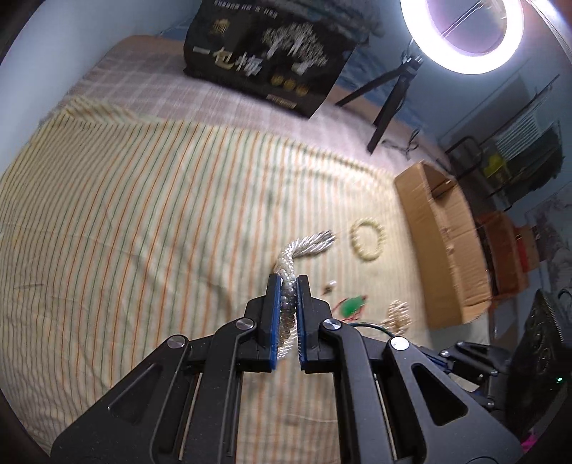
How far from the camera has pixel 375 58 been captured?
1020 mm

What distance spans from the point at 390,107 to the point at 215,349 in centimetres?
40.8

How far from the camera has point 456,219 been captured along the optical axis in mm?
357

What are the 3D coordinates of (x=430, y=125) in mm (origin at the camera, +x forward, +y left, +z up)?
(1642, -1404, 981)

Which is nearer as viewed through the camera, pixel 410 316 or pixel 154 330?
pixel 154 330

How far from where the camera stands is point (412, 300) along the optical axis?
255mm

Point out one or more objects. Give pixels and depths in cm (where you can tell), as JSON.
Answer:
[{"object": "striped cloth", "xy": [125, 214], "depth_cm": 15.9}, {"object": "twisted white pearl necklace", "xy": [304, 246]}]

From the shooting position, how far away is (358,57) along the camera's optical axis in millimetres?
798

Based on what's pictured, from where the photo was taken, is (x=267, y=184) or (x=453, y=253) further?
(x=453, y=253)

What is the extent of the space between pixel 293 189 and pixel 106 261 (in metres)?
0.207

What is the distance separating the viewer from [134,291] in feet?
0.463

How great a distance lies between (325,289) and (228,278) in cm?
9.6

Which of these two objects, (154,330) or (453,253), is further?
(453,253)

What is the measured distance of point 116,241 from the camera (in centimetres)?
14.7

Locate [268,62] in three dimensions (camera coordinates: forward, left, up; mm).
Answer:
(250, 25, 232)

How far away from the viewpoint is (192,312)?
6.15 inches

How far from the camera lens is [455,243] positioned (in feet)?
1.158

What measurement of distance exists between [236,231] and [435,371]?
18.5cm
